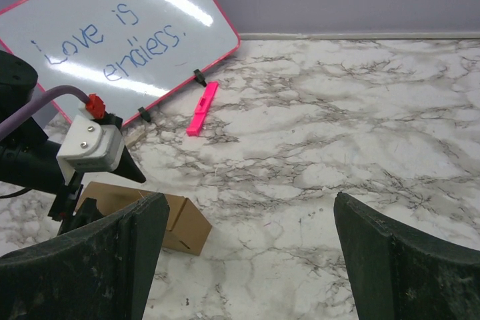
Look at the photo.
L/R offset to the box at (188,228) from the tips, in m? left: 0.093
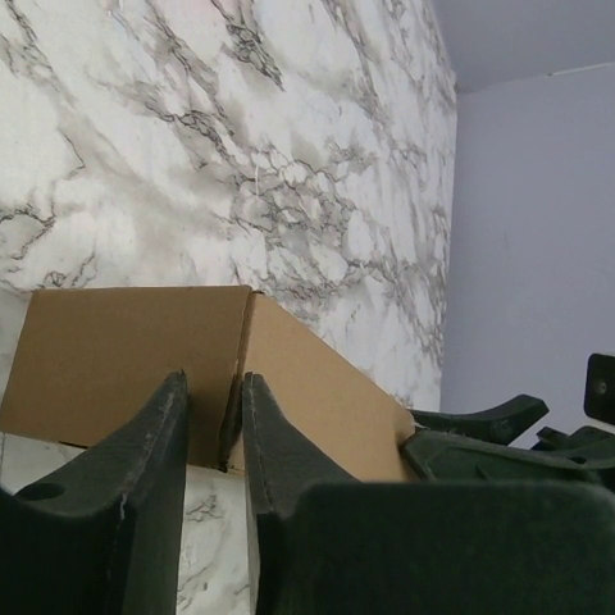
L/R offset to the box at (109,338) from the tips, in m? left: 0.034
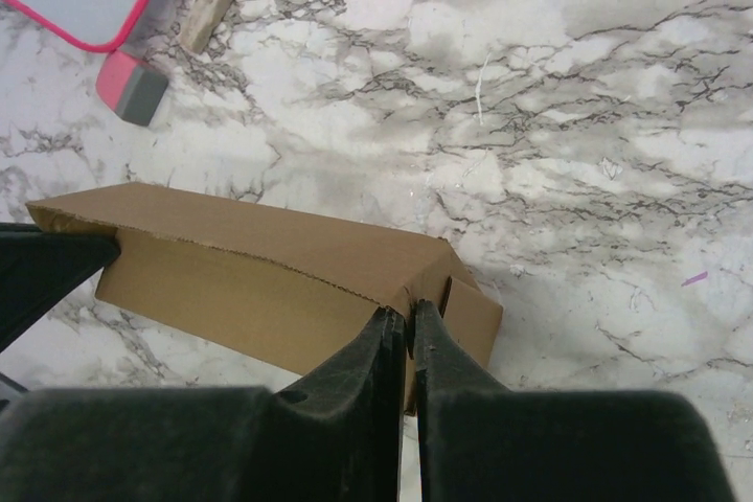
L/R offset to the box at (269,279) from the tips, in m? left: 0.063
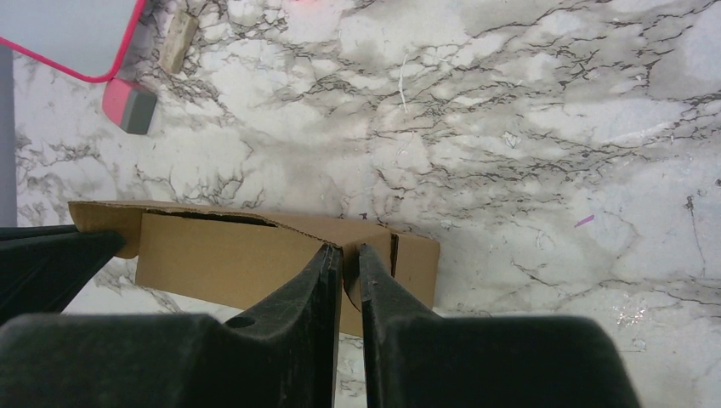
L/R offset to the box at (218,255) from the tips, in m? left: 0.077
